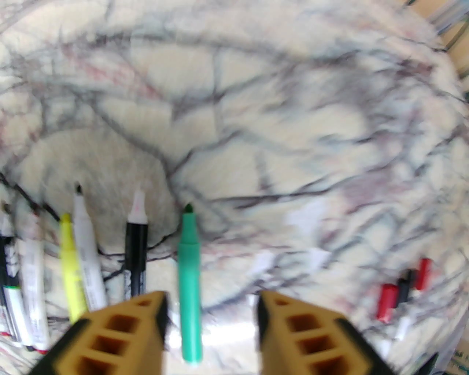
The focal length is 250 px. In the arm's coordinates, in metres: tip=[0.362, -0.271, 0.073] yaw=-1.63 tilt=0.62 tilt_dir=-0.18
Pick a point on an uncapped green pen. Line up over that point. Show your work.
Uncapped green pen: pixel (190, 286)
Spot straight below the gripper: (193, 265)
Error right in the picture ~ -0.003 m
Error up in the picture ~ -0.014 m
Picture right, in the arm's axes = (cos(yaw), sin(yaw)) = (cos(-1.63), sin(-1.63)) = (-0.059, -0.998)
Picture up, in the arm's axes = (-sin(yaw), cos(yaw)) = (0.998, -0.059)
Move = error right * picture right + error up * picture up = -0.003 * (-0.059, -0.998) + (-0.014) * (0.998, -0.059) = (-0.014, 0.004) m
Goal = tip + move = (0.362, -0.271) + (-0.014, 0.004) = (0.348, -0.267) m
Distance to move = sqrt((-0.014)**2 + 0.004**2) = 0.015 m
Already lined up (within 0.02 m)? 0.015 < 0.02, so yes
